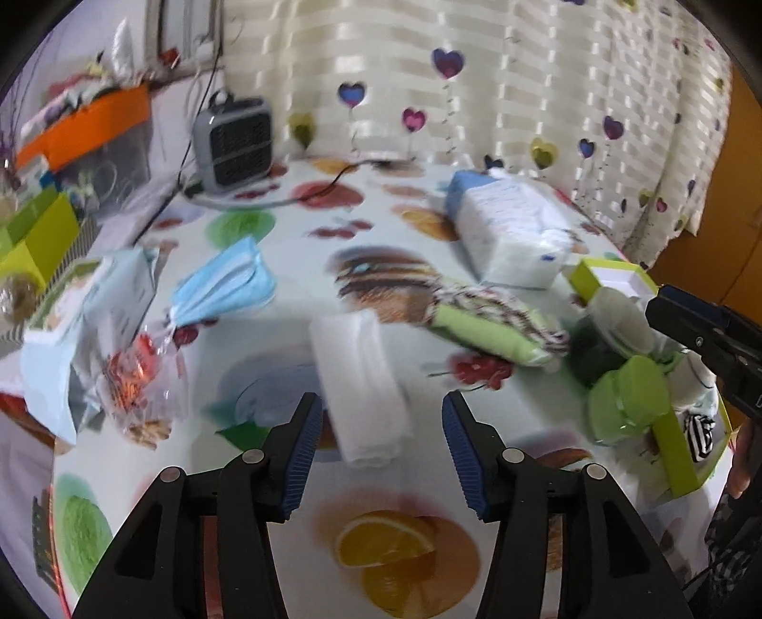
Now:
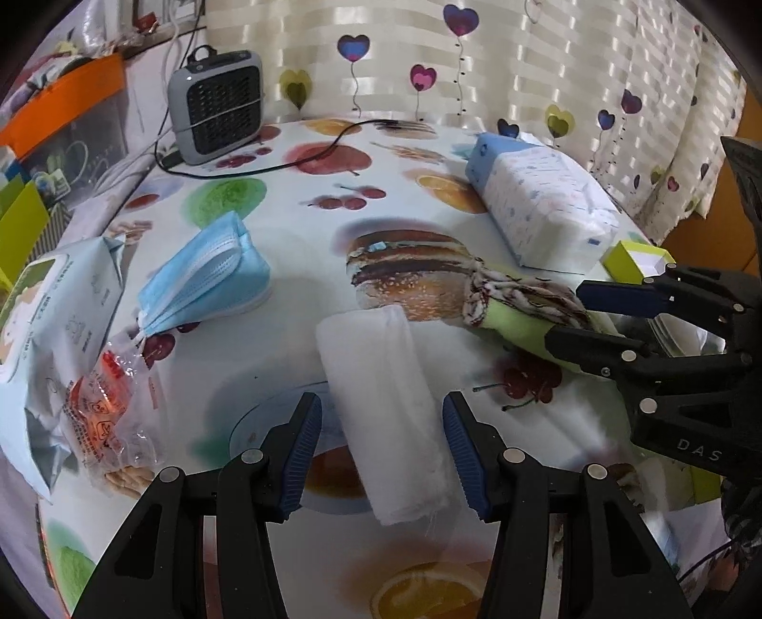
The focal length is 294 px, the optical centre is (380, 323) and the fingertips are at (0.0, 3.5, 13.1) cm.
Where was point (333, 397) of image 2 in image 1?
[319, 376]
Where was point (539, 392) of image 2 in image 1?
[489, 381]
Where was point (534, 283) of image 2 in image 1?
[479, 290]
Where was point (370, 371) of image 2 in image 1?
[349, 360]
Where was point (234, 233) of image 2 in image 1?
[251, 252]
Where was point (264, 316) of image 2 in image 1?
[269, 316]
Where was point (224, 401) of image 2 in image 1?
[233, 376]
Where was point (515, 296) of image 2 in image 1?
[460, 300]
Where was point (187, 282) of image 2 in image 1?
[211, 288]
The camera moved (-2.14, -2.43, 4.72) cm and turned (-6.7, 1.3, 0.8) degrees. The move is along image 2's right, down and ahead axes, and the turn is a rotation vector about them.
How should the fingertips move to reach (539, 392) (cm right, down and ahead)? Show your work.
Match in image 1: (489, 381)
Lens distortion: too large to triangulate
Depth ≈ 15.3 cm
Right of the camera ≈ 9.4 cm
Down from the camera ≈ 4.1 cm
Offset = (right, down, depth) − fingertips = (9.4, 4.1, 15.3) − (0.0, 3.5, 13.1) = (9.4, 0.6, 2.2) cm
Between the fingers? no
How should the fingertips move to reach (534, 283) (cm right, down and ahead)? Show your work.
Match in image 1: (479, 290)
Lens distortion: too large to triangulate
Depth ≈ 13.9 cm
Right of the camera ≈ 8.1 cm
Down from the camera ≈ -2.1 cm
Offset = (right, down, depth) − fingertips = (8.1, -2.1, 13.9) − (0.0, 3.5, 13.1) = (8.1, -5.6, 0.8) cm
Between the fingers? no
